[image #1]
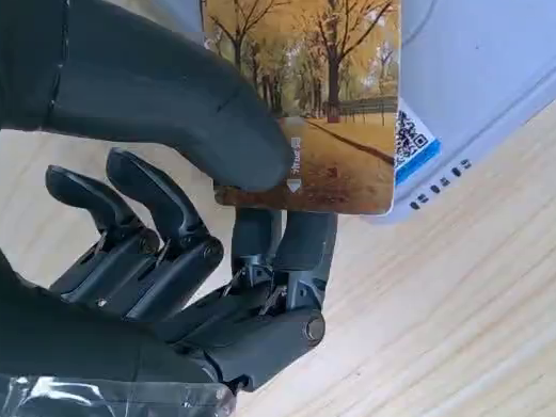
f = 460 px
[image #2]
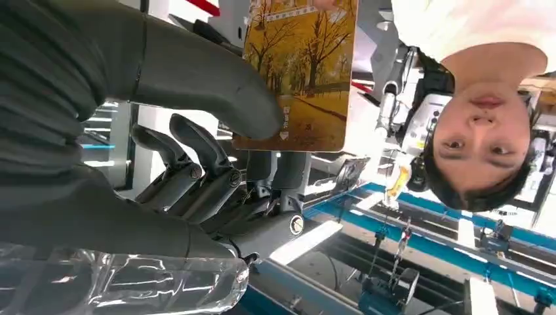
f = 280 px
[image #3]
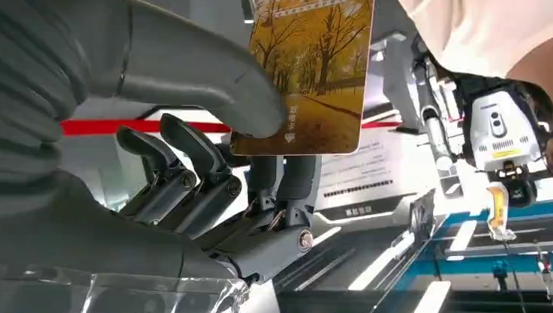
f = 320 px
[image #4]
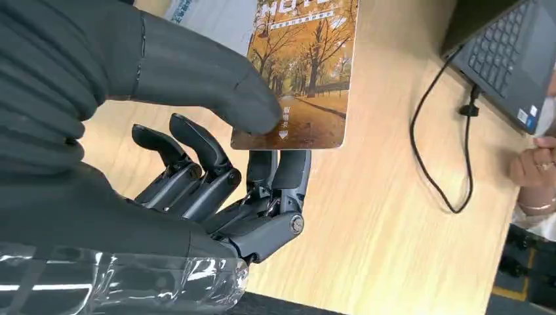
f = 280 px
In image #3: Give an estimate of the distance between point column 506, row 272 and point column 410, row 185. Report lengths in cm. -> Roughly 342.0 cm.
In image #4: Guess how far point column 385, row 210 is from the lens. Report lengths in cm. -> Looks like 36.3 cm.
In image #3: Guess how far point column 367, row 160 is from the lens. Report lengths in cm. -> It's roughly 725.8 cm from the lens.
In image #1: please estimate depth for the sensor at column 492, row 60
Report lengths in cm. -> It's roughly 13.9 cm from the lens.
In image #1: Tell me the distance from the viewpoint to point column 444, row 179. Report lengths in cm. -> Approximately 15.2 cm.
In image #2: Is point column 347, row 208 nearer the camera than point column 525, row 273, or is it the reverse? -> I'd say point column 525, row 273.
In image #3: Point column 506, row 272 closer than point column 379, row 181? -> yes
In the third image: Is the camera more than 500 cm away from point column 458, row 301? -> no
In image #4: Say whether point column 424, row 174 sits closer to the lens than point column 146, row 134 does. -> no
